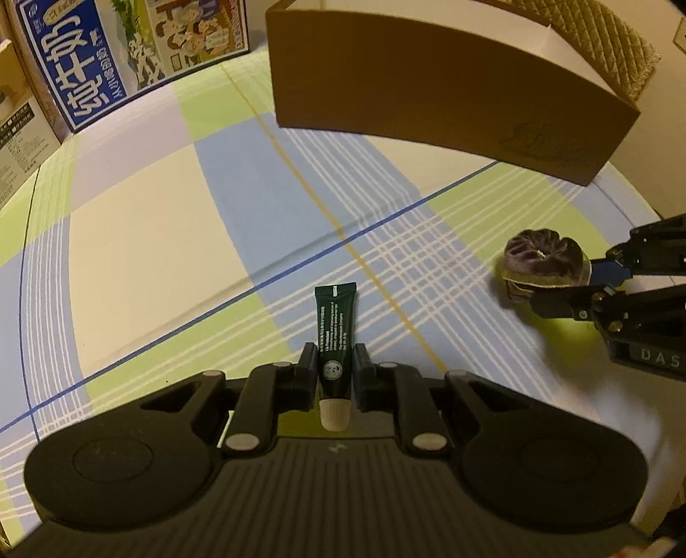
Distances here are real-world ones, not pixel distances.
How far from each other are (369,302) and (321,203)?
87 mm

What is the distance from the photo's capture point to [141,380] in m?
0.173

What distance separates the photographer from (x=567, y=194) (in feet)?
0.866

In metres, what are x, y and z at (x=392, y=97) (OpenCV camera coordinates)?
(0.047, -0.150, 0.241)

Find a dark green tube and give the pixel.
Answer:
(335,326)

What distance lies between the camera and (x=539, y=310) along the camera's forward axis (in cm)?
16.4

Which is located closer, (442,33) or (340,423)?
(340,423)

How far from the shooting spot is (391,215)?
0.785 feet

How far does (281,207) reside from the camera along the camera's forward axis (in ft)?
0.786

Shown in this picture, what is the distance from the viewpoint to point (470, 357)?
0.188m

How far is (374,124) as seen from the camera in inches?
10.65

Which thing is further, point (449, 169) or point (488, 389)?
point (449, 169)

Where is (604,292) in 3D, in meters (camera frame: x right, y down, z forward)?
(0.136, 0.010, 0.120)

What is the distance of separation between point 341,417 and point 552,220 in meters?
0.251

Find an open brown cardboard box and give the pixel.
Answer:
(437, 86)

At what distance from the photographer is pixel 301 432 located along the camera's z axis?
16.3cm

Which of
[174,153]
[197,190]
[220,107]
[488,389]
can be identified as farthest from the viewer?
[220,107]

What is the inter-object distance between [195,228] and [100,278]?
3.63 inches

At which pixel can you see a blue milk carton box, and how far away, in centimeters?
(107, 56), 25.0 centimeters

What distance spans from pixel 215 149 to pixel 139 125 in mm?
133
